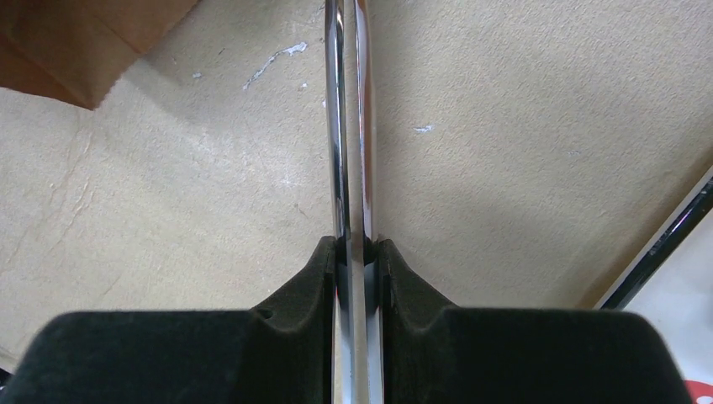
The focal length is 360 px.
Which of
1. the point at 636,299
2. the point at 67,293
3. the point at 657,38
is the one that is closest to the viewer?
the point at 657,38

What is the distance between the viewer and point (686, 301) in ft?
0.463

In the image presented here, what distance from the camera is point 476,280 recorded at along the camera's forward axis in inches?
6.06

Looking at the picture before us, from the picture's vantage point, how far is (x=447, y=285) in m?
0.156

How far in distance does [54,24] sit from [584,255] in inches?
8.23

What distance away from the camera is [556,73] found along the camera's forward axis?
4.85 inches

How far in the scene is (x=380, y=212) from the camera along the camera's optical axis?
5.87 inches

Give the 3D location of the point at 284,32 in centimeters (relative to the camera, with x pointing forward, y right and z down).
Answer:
(13.1, -2.8, -6.3)

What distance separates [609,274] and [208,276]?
175 mm

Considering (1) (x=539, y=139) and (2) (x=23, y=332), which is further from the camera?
(2) (x=23, y=332)

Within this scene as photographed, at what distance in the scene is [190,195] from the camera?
6.22 inches

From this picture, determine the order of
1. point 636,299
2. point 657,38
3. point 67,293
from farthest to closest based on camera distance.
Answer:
1. point 67,293
2. point 636,299
3. point 657,38

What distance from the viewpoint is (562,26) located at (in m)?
0.118

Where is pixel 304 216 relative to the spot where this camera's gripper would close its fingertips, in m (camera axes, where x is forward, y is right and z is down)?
(0.005, -0.023, -0.012)

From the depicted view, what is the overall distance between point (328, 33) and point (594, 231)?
0.125m

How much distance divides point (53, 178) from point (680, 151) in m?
0.257

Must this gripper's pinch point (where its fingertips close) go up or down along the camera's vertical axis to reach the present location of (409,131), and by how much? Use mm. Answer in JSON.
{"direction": "up", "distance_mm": 44}

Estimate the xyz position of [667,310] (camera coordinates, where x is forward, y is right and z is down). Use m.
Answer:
(0.143, 0.122, 0.041)

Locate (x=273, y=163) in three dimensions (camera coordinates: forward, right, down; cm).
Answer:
(14.8, -3.6, -1.8)

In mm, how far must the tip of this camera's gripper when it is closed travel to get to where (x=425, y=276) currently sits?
32

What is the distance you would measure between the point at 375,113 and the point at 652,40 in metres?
0.093

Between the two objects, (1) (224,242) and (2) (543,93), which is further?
(1) (224,242)

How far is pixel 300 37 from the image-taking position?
130 millimetres

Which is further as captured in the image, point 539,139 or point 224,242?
point 224,242

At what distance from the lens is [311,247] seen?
159 millimetres

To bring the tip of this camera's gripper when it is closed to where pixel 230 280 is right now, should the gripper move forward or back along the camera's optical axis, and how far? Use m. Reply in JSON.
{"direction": "forward", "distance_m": 0.021}

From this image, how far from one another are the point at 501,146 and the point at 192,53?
122 millimetres
